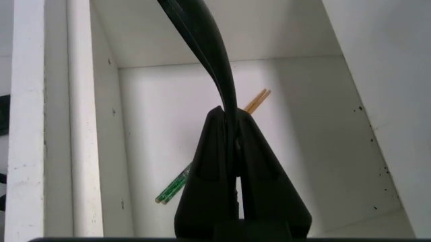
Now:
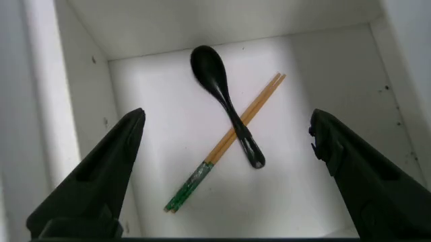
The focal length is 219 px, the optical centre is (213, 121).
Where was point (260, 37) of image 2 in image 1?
[250, 59]
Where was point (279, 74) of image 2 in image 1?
[265, 89]
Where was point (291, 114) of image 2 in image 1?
[275, 124]
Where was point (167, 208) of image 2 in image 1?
[158, 199]
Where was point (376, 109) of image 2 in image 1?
[351, 126]
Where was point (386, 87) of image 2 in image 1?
[360, 108]
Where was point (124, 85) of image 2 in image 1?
[131, 89]
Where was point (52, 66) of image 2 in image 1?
[84, 54]
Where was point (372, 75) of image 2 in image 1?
[346, 96]
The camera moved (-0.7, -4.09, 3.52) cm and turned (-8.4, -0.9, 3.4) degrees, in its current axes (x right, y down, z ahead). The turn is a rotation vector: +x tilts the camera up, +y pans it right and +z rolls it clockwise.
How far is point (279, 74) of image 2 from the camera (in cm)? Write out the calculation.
Match in image 1: (265, 89)
Lens distortion: small
With the camera's turn undone = (265, 89) rotated by (8.4, 0.9, -3.4) degrees = (267, 52)
Parallax in y = 52 - 74 = -22 px
Pixels from centre = 52 - 121 = -69 px
Depth = (focal length · move down - pixels from centre · move ahead) / parallax = (219 · (-4.09) - (-69) · 3.52) / (-22) = (-895.71 - (-242.88)) / (-22) = -652.83 / (-22) = 29.7 cm
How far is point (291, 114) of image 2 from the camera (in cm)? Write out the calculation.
Match in image 1: (275, 124)
Lens distortion: small
With the camera's turn undone = (275, 124) rotated by (8.4, 0.9, -3.4) degrees = (278, 88)
Parallax in y = 88 - 114 = -26 px
Pixels from centre = 88 - 121 = -33 px
Depth = (focal length · move down - pixels from centre · move ahead) / parallax = (219 · (-4.09) - (-33) · 3.52) / (-26) = (-895.71 - (-116.16)) / (-26) = -779.55 / (-26) = 30.0 cm
